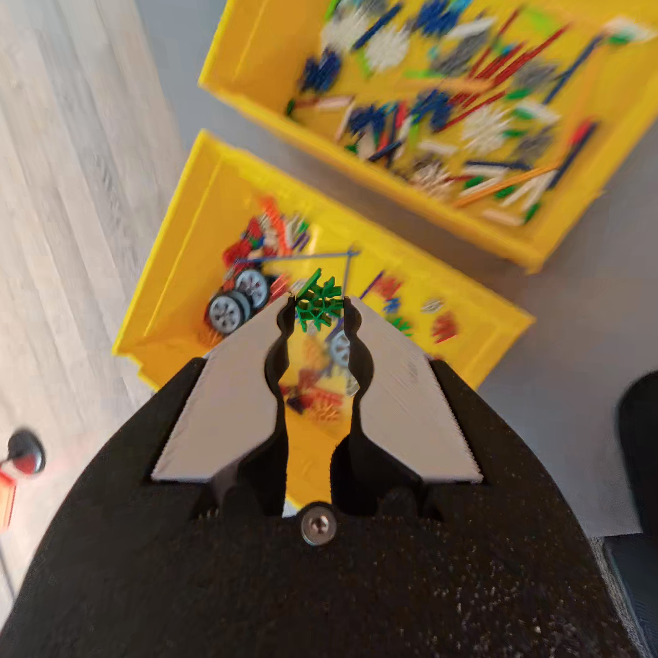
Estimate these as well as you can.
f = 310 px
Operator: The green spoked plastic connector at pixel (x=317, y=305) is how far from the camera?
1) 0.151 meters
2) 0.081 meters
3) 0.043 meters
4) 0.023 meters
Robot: 1
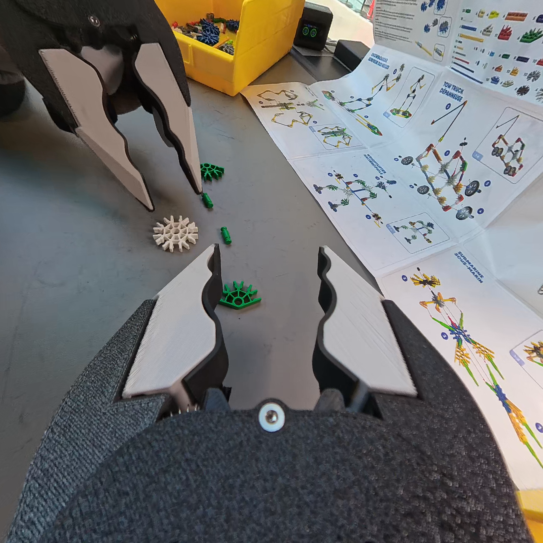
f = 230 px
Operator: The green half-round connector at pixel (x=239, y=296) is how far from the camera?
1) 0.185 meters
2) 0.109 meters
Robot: 1
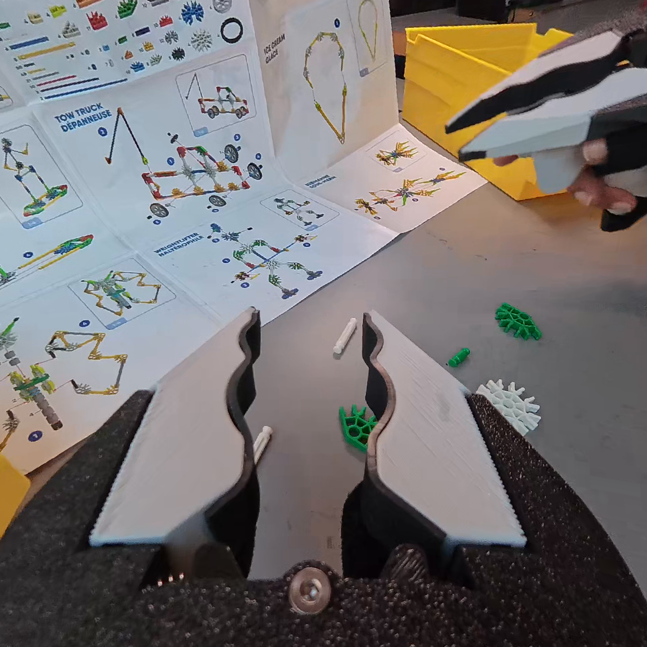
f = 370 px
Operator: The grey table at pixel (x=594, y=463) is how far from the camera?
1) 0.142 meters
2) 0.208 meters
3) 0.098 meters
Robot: 2
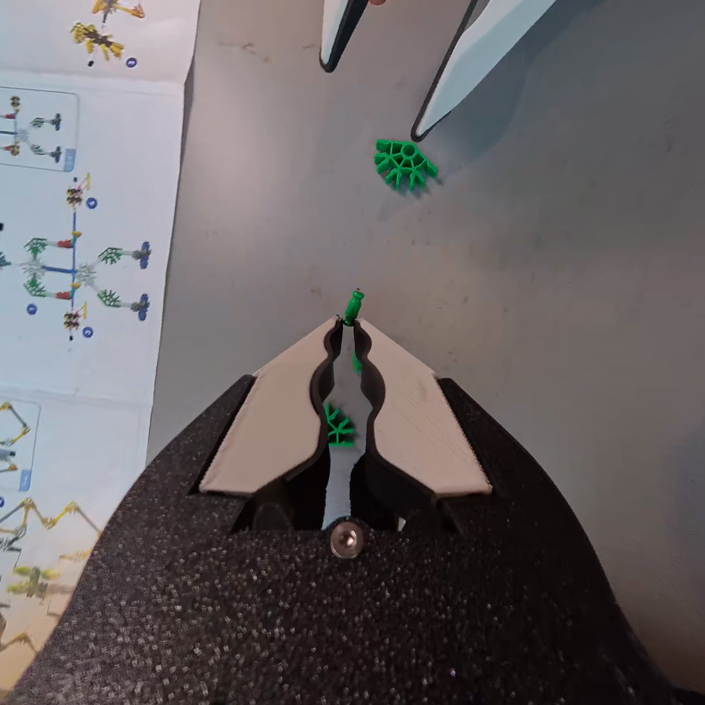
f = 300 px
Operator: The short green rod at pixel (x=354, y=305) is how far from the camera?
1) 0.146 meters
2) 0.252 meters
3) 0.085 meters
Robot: 1
